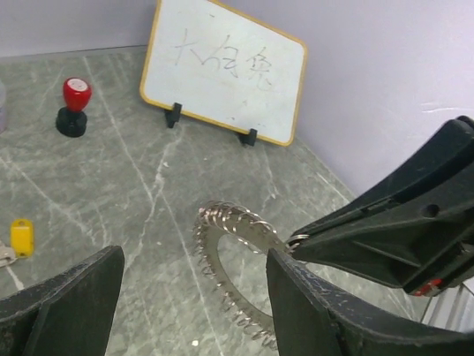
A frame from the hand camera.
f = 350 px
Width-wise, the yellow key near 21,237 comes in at 23 mm.
